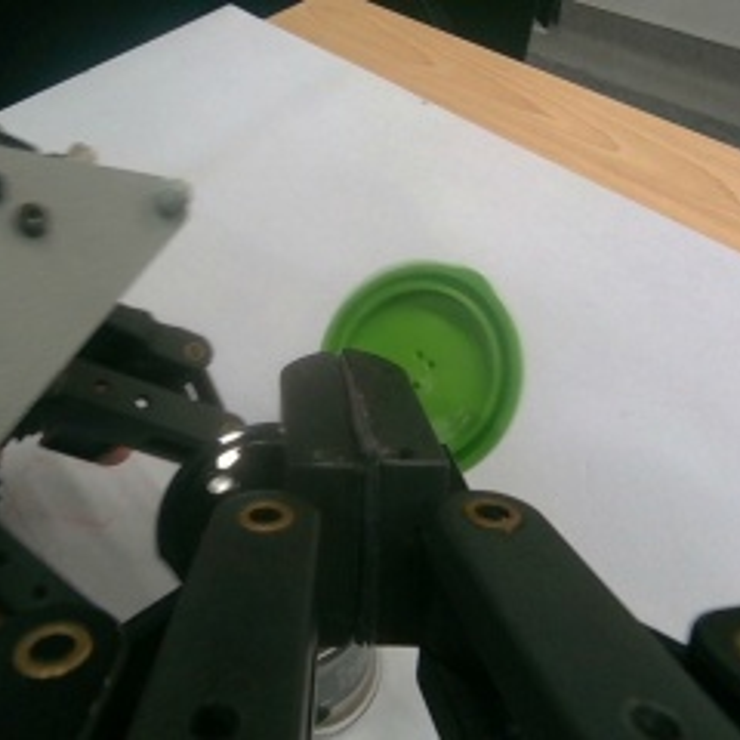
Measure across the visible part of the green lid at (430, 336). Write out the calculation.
Physical size ≈ 3.6 cm
Edge pixels: (367, 281), (514, 408)
Size in pixels = √((514 - 367)² + (408 - 281)²) = 194 px
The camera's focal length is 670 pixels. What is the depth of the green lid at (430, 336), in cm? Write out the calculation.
Distance from the camera = focal length · physical size / size in pixels = 670 · 3.6 / 194 = 12.4 cm
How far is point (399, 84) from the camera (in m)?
0.43
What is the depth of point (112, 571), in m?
0.23
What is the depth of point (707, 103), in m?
1.40
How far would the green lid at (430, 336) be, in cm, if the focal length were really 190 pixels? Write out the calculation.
Distance from the camera = focal length · physical size / size in pixels = 190 · 3.6 / 194 = 3.5 cm
